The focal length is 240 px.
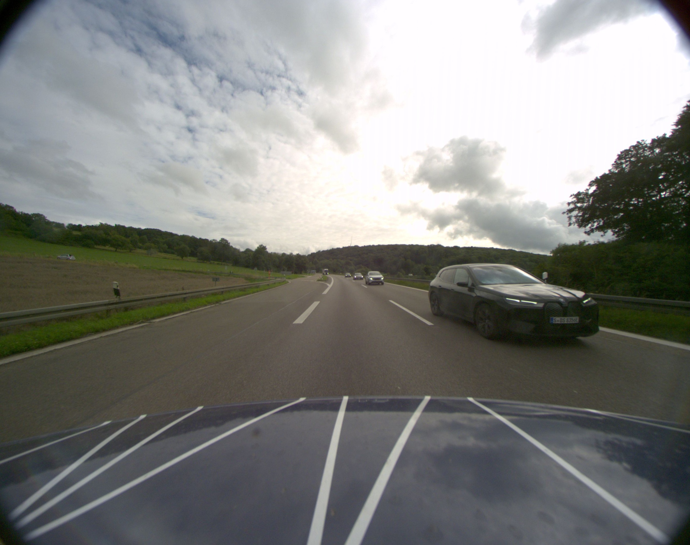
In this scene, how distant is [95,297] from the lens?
18932 millimetres

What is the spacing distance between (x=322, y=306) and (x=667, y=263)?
4580 centimetres

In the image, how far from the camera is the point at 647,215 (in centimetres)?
4115

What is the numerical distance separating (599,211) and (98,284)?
261ft

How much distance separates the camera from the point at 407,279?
88.7ft

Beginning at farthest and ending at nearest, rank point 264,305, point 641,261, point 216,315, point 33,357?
point 641,261 → point 264,305 → point 216,315 → point 33,357

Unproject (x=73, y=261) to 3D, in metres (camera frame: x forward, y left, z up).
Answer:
(50.70, 57.12, 2.85)

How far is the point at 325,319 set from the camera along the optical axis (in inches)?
344

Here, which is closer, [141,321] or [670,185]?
[141,321]

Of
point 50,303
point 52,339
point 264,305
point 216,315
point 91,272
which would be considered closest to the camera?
point 52,339

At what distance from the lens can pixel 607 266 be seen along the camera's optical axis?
37863 millimetres

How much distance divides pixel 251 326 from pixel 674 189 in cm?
6166

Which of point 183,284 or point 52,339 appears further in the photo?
point 183,284

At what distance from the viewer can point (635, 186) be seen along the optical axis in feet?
130

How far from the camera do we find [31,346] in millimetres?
5372

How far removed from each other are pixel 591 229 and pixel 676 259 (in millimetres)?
23431

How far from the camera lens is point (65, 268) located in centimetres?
3896

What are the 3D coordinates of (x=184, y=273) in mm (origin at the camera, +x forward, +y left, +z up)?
(53066, 35415, 449)

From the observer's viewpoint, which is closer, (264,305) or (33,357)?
(33,357)

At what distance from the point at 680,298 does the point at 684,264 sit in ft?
14.6

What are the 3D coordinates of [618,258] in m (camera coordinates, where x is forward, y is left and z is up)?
(37.60, -42.18, 2.53)

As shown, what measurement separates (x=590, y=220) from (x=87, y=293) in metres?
77.7

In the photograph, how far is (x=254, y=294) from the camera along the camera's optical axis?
19521mm
